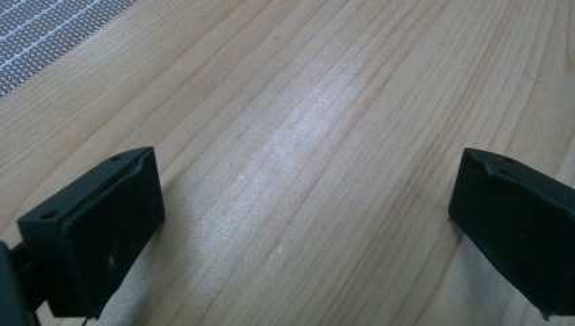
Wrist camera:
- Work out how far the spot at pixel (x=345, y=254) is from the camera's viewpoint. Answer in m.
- It's 0.089 meters away.
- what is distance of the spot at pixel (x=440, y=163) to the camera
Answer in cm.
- The camera is 10.2 centimeters from the spot at pixel (x=440, y=163).
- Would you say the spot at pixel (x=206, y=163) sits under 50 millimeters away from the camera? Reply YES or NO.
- NO
